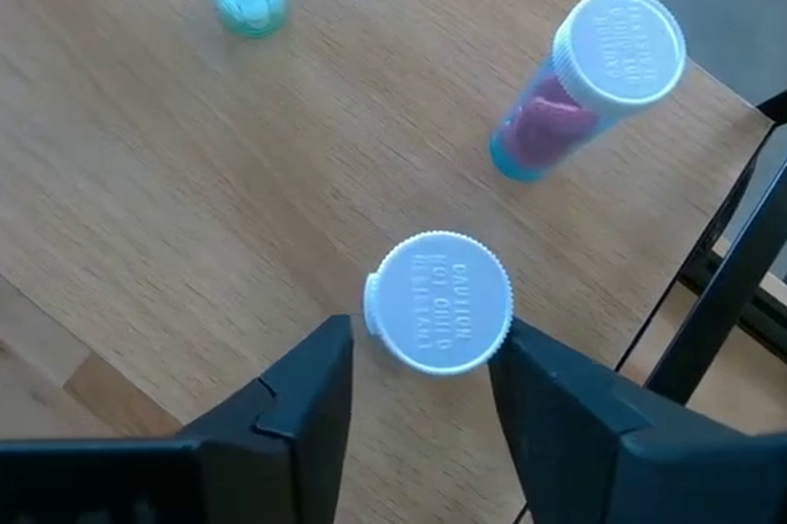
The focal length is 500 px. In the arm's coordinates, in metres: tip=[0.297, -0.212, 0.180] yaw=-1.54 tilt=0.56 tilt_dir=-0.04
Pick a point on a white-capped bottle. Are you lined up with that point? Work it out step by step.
White-capped bottle: at (440, 300)
Going straight down, the gripper lands at: (427, 332)
Error right in the picture: about -0.001 m
Error up in the picture: about 0.005 m
Picture right, in the arm's axes = (cos(yaw), sin(yaw)) = (cos(-1.54), sin(-1.54)) = (0.031, -1.000)
Picture up, in the arm's axes = (-sin(yaw), cos(yaw)) = (1.000, 0.031)
Move = error right * picture right + error up * picture up = -0.001 * (0.031, -1.000) + 0.005 * (1.000, 0.031) = (0.005, 0.001) m
New position = tip + move = (0.297, -0.212) + (0.005, 0.001) = (0.302, -0.211) m
Distance to move = sqrt(0.005^2 + 0.001^2) = 0.005 m
Lined up (within 0.02 m)? 0.005 < 0.02, so yes
